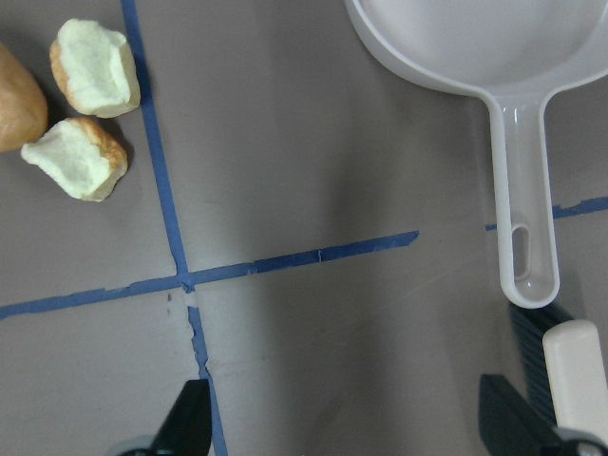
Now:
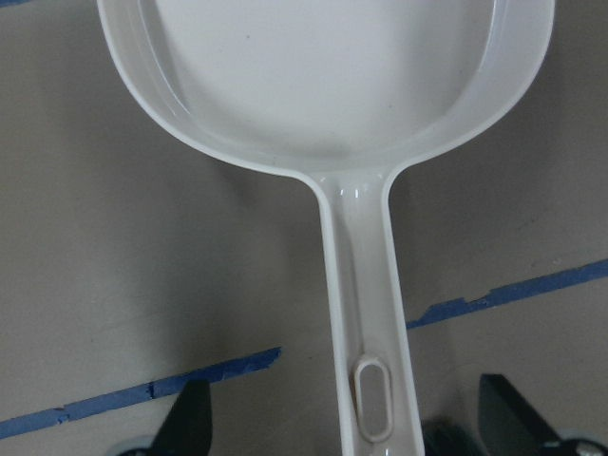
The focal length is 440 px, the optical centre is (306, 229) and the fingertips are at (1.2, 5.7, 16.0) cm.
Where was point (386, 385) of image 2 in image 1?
[529, 243]
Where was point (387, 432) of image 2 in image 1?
[526, 274]
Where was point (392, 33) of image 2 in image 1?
out of view
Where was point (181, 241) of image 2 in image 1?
[352, 144]
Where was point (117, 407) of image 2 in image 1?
[292, 265]
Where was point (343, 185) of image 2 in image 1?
[506, 104]
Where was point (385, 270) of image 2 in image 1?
[538, 165]
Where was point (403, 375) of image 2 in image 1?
[546, 234]
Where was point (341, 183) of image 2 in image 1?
[505, 102]
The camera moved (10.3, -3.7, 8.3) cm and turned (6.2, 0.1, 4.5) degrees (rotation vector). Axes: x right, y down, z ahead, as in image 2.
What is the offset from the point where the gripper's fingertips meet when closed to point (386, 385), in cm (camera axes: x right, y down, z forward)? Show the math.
In image 1: (529, 243)
Lens distortion: small
Without the rotation = (529, 243) rotated by (-6.2, -0.1, -4.5) degrees = (532, 273)
Disparity in x = 532 - 386 = 146 px
Pixels from centre = 532 - 306 = 226 px
Depth = (focal length · move right - pixels from centre · move ahead) / disparity = (440 · 10.3 - 226 · 8.3) / 146 = (4532 - 1875.8) / 146 = 2656.2 / 146 = 18.2 cm
Right of the camera = (x - centre x) · depth / focal length = (386 - 306) · 18.2 / 440 = 3.3 cm
Down from the camera = (y - centre y) · depth / focal length = (385 - 229) · 18.2 / 440 = 6.5 cm
Offset = (right, down, depth) - fingertips = (3.3, 6.5, 18.2) - (1.2, 5.7, 16.0) = (2.1, 0.8, 2.2) cm
Between the fingers? no
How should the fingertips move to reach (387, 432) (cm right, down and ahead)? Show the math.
In image 1: (526, 274)
Lens distortion: small
Without the rotation = (526, 274) rotated by (-6.2, -0.1, -4.5) degrees = (533, 305)
Disparity in x = 533 - 387 = 146 px
Pixels from centre = 533 - 306 = 227 px
Depth = (focal length · move right - pixels from centre · move ahead) / disparity = (440 · 10.3 - 227 · 8.3) / 146 = (4532 - 1884.1) / 146 = 2647.9 / 146 = 18.1 cm
Right of the camera = (x - centre x) · depth / focal length = (387 - 306) · 18.1 / 440 = 3.3 cm
Down from the camera = (y - centre y) · depth / focal length = (432 - 229) · 18.1 / 440 = 8.4 cm
Offset = (right, down, depth) - fingertips = (3.3, 8.4, 18.1) - (1.2, 5.7, 16.0) = (2.1, 2.7, 2.1) cm
Between the fingers? no
